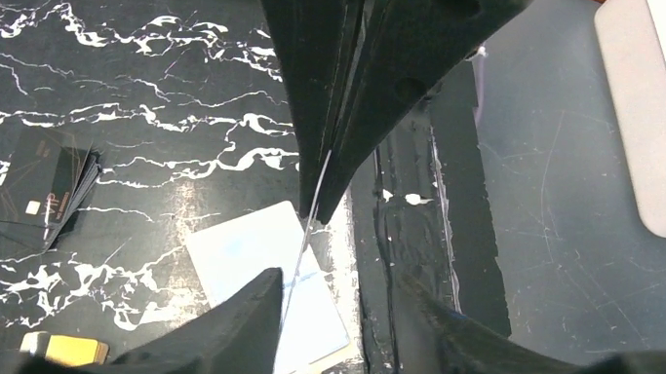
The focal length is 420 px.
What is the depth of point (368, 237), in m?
0.43
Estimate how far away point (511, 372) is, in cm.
6.2
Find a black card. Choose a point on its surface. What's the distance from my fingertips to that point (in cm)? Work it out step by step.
Where the fingertips would meet: at (334, 279), depth: about 14.9 cm
Black card: at (31, 203), depth: about 35.5 cm
Ahead = object depth - fingertip depth = 35.5 - 14.9 = 20.6 cm
Right of the fingertips: about -26.2 cm
Down from the fingertips: about -4.0 cm
Straight-line distance = sqrt(ahead^2 + right^2 + down^2) = sqrt(20.6^2 + (-26.2)^2 + (-4.0)^2) = 33.6 cm
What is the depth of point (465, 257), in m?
0.43
